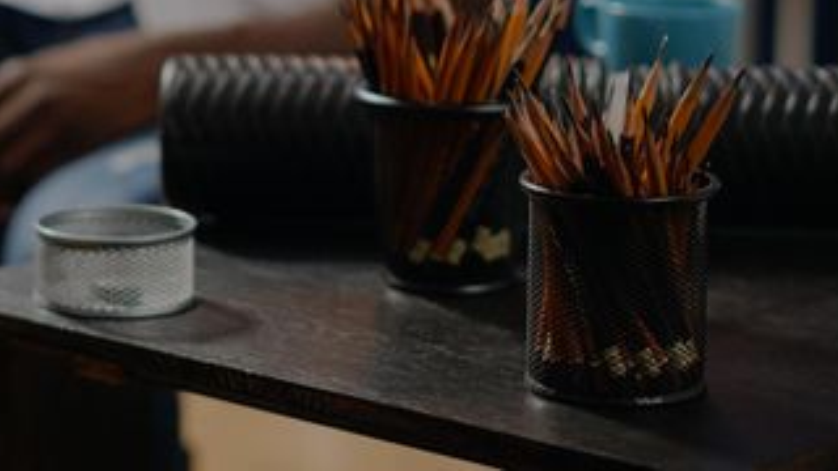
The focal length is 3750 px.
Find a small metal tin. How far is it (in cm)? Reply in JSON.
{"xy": [116, 262], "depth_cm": 216.7}
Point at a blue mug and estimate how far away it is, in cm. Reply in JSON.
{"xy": [658, 24], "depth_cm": 249.1}
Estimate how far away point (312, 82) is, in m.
2.345
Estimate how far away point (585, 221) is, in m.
2.033
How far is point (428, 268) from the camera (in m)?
2.217
